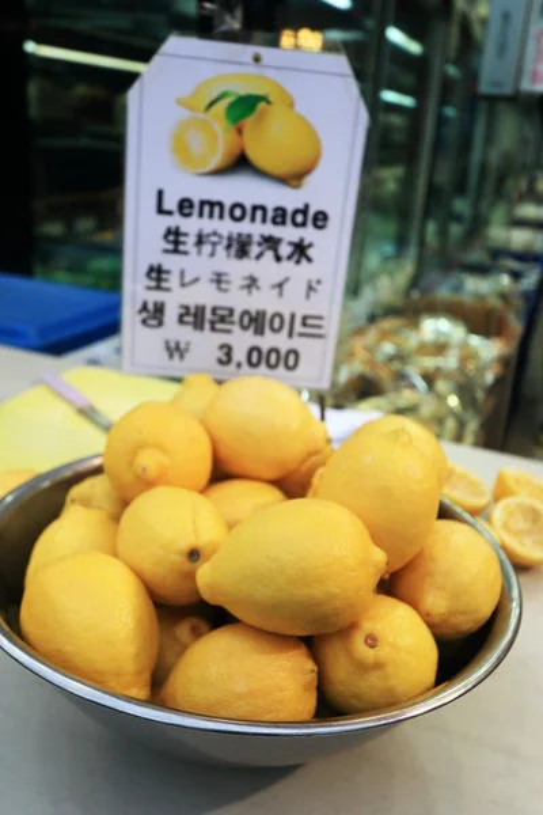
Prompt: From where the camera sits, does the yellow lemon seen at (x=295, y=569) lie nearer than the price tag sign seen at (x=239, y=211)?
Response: yes

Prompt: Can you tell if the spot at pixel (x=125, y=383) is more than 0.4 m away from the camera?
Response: yes

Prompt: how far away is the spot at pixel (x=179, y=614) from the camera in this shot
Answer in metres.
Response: 0.541 m, roughly.

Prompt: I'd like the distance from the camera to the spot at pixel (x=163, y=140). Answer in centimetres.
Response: Estimated at 74.6 cm.

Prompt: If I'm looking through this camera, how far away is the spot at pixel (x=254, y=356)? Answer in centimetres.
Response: 80.5 cm from the camera.

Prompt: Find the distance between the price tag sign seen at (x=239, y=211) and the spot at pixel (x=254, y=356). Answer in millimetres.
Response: Just about 110 mm.

